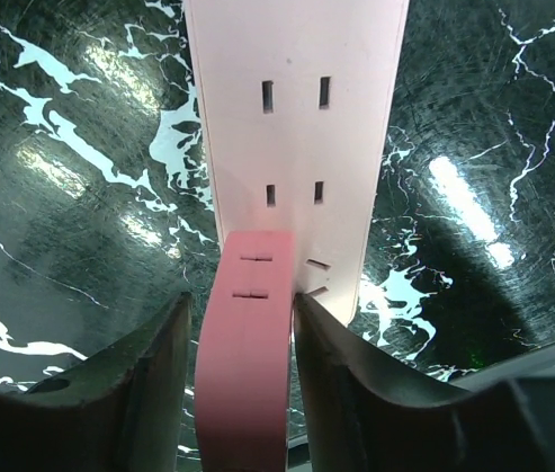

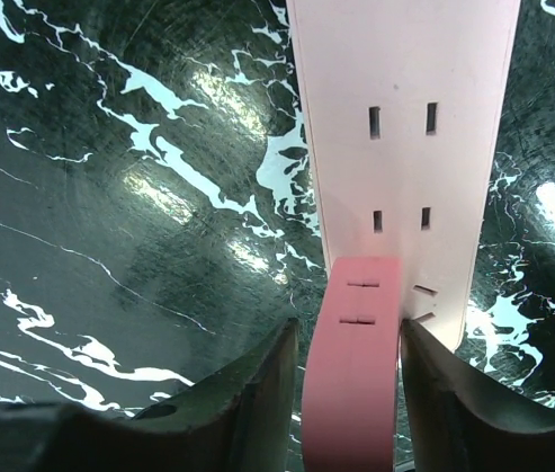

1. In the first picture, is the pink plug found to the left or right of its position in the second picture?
left
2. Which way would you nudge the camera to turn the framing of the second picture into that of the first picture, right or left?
right
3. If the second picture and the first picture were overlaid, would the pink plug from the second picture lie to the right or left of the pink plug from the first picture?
right
